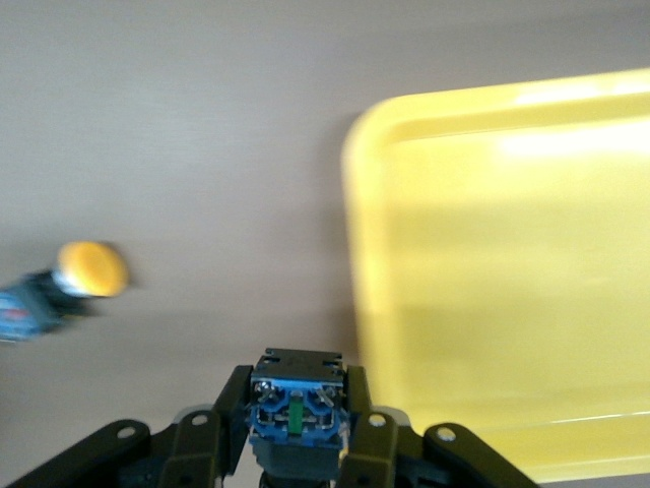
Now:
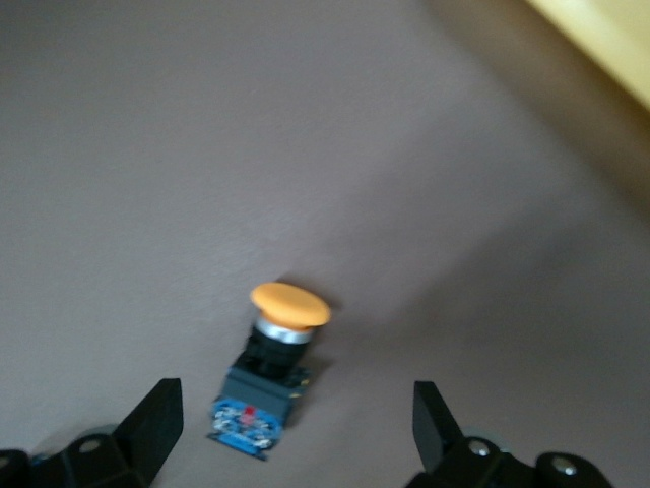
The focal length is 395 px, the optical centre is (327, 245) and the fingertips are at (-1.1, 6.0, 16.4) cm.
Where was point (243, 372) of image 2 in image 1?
[34, 287]
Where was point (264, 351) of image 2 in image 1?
[51, 286]
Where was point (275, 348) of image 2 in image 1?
[57, 290]
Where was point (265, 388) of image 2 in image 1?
[42, 306]
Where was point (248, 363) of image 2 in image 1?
[39, 285]
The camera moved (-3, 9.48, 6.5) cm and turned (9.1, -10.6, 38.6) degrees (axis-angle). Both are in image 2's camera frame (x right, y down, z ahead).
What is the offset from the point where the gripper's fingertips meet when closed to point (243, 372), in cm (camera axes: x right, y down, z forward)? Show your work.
Same point in image 1: (34, 287)
Lens distortion: small
With the camera's turn undone = (34, 287) rotated by (-9.1, 10.6, -38.6) degrees = (219, 487)
Disparity in y = 487 - 372 = 115 px
Pixels from centre = 487 - 245 = 242 px
Depth = (focal length * move down - pixels from centre * move ahead) / disparity = (395 * 9.48 - 242 * 6.5) / 115 = (3744.6 - 1573) / 115 = 2171.6 / 115 = 18.9 cm
Right of the camera = (x - centre x) * depth / focal length = (243 - 327) * 18.9 / 395 = -4.0 cm
Down from the camera = (y - centre y) * depth / focal length = (372 - 245) * 18.9 / 395 = 6.1 cm
From the fingertips = (right, down, depth) - fingertips = (-4.0, 6.1, 18.9) - (-1.1, 6.0, 16.4) = (-2.9, 0.1, 2.5) cm
Between the fingers? no
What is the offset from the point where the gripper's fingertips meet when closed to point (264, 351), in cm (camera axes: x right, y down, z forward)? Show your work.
Same point in image 1: (51, 286)
Lens distortion: small
With the camera's turn undone = (51, 286) rotated by (-9.1, 10.6, -38.6) degrees = (231, 477)
Disparity in y = 477 - 351 = 126 px
Pixels from centre = 477 - 245 = 232 px
Depth = (focal length * move down - pixels from centre * move ahead) / disparity = (395 * 9.48 - 232 * 6.5) / 126 = (3744.6 - 1508) / 126 = 2236.6 / 126 = 17.8 cm
Right of the camera = (x - centre x) * depth / focal length = (264 - 327) * 17.8 / 395 = -2.8 cm
Down from the camera = (y - centre y) * depth / focal length = (351 - 245) * 17.8 / 395 = 4.8 cm
From the fingertips = (right, down, depth) - fingertips = (-2.8, 4.8, 17.8) - (-1.1, 6.0, 16.4) = (-1.7, -1.2, 1.4) cm
Between the fingers? maybe
